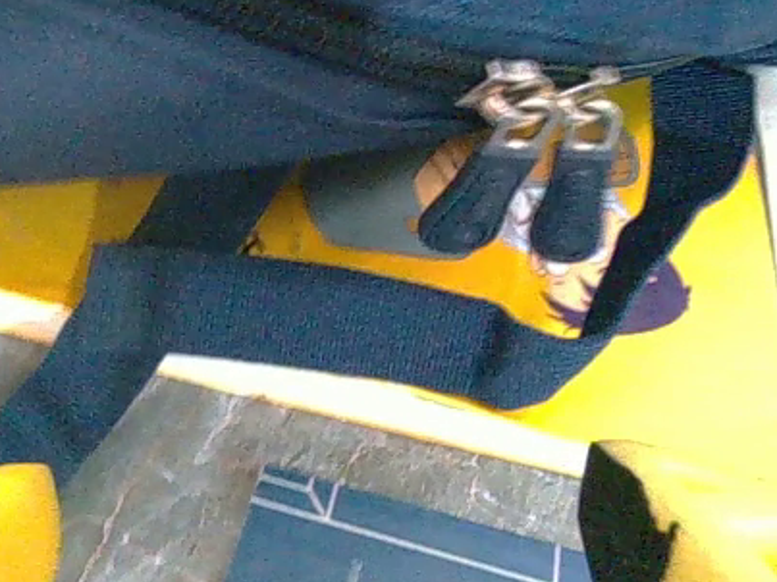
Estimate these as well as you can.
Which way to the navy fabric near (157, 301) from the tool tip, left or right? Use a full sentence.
Measured against the claw, the navy fabric near (157, 301) lies left.
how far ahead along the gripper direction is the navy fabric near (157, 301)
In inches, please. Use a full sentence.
Depth-wise, along the approach, the navy fabric near (157, 301) lies in front of the fingers by 2.6in.
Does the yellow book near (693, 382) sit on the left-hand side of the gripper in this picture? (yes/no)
no
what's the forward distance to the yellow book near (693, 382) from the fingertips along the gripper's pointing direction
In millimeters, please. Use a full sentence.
To be level with the yellow book near (693, 382), the gripper must still advance 75mm.
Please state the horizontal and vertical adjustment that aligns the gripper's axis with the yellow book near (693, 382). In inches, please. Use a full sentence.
To line the gripper up with the yellow book near (693, 382) in its own frame, it should move 3.5in right and 1.7in down.
